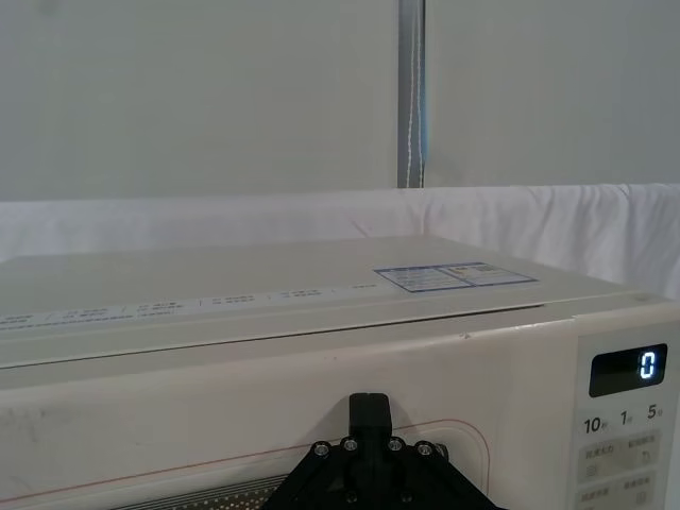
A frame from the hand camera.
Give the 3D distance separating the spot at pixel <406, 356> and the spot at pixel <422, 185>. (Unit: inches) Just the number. 26.1
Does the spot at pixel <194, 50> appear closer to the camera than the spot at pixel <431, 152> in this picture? yes
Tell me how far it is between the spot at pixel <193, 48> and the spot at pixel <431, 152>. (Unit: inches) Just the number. 17.8
